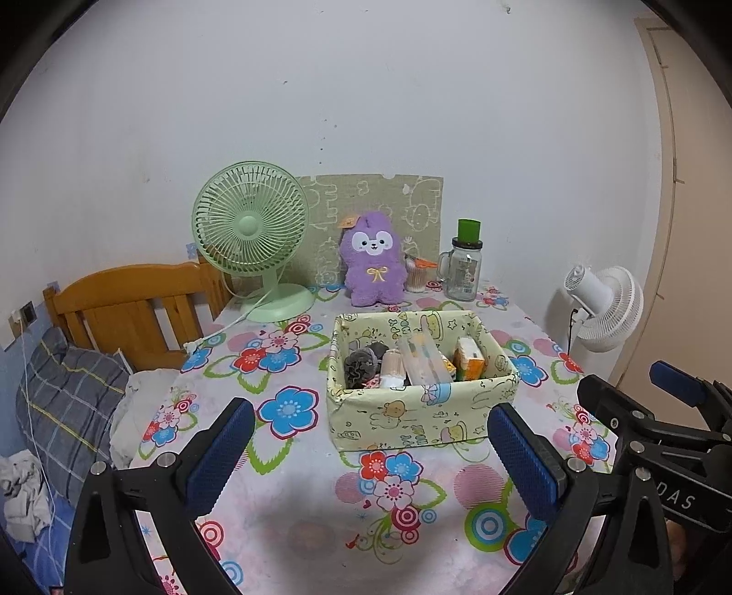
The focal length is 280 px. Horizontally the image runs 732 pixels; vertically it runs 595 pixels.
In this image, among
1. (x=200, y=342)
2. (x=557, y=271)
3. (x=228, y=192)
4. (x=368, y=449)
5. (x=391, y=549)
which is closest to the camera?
(x=391, y=549)

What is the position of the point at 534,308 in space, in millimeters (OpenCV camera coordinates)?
(560, -40, 835)

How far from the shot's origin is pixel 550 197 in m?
0.660

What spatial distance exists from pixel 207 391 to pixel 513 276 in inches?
32.78

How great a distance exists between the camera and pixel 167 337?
0.736 m

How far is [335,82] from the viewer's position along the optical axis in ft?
1.589

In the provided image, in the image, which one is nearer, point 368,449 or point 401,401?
point 401,401

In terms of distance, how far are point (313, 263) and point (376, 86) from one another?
48.7 cm

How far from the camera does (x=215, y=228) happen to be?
0.422 meters

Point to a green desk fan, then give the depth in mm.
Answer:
(251, 238), 437 mm

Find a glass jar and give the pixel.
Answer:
[464,270]

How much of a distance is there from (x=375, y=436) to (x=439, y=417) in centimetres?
6.9

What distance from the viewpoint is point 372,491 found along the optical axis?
0.821 feet

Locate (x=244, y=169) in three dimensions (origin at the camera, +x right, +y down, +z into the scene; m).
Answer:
(-0.209, -0.253, 0.388)

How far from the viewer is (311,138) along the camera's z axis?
0.553 meters

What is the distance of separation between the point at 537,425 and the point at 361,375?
245mm

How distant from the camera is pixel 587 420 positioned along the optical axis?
295 millimetres

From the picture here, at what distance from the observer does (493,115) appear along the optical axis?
1.784ft

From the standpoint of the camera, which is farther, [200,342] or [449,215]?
[449,215]
